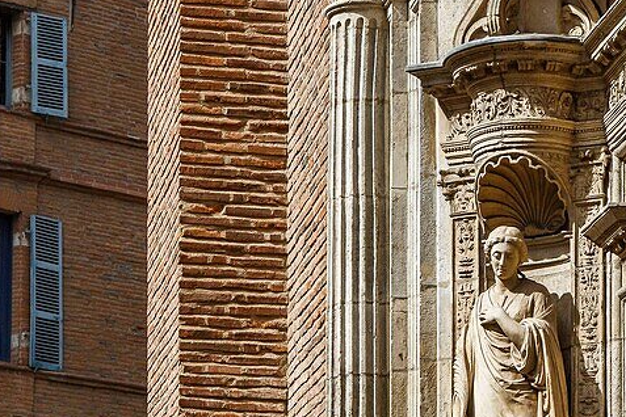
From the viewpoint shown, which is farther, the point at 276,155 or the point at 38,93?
the point at 38,93

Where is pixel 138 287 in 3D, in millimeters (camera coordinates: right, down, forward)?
(-2021, 919, 30249)

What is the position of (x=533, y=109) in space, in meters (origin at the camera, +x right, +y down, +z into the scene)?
(0.97, -0.44, 11.57)

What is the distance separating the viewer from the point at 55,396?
29.1 meters

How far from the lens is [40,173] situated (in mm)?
29476

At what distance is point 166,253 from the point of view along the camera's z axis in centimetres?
1567

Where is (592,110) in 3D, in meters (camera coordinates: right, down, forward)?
(1.24, -0.43, 11.60)

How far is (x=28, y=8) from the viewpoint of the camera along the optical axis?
30.1 meters

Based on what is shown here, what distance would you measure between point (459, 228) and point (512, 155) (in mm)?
479

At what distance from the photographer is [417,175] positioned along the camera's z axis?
40.2ft

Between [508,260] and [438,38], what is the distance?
1.41 meters

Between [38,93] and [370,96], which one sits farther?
[38,93]

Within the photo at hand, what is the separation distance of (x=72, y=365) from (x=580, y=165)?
18255 millimetres

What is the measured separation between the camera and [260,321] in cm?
1513

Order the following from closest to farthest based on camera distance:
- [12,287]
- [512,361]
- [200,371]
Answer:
[512,361] < [200,371] < [12,287]

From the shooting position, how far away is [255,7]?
15768 mm

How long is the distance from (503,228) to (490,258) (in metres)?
0.18

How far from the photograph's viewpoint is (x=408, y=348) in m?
12.1

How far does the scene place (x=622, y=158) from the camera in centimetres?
1130

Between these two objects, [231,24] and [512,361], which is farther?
[231,24]

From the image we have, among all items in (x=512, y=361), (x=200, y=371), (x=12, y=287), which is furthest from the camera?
(x=12, y=287)

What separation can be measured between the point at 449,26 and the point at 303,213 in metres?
2.11

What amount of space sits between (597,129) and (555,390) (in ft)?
4.18
